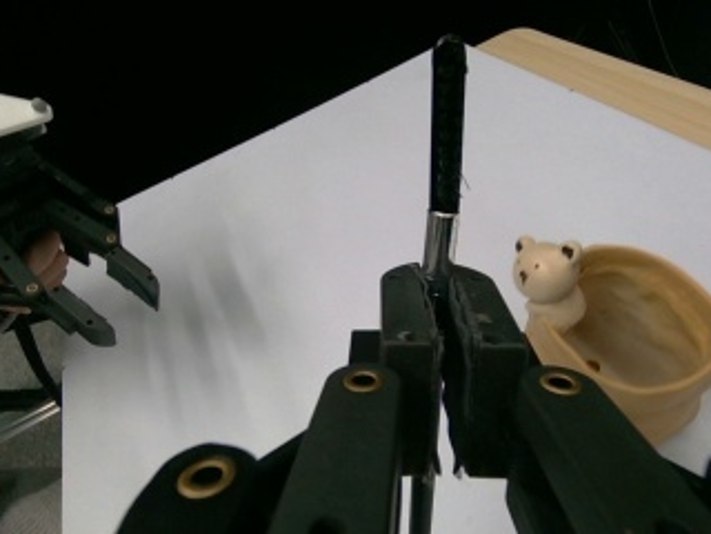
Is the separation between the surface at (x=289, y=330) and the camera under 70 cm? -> yes
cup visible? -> yes
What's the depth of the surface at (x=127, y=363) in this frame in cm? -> In this image, the depth of the surface at (x=127, y=363) is roughly 37.4 cm.
